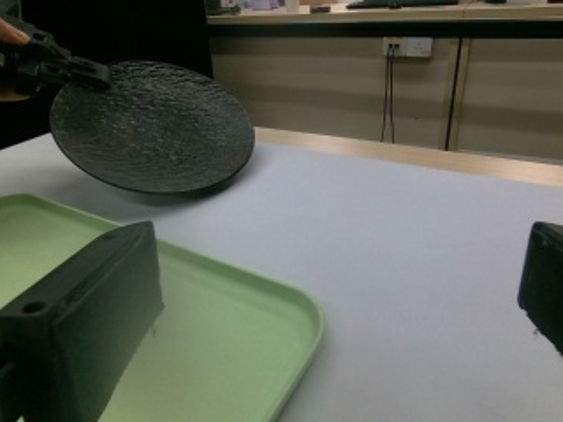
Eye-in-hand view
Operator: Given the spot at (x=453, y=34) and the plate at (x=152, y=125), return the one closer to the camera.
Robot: The plate at (x=152, y=125).
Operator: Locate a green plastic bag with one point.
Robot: I don't see a green plastic bag.
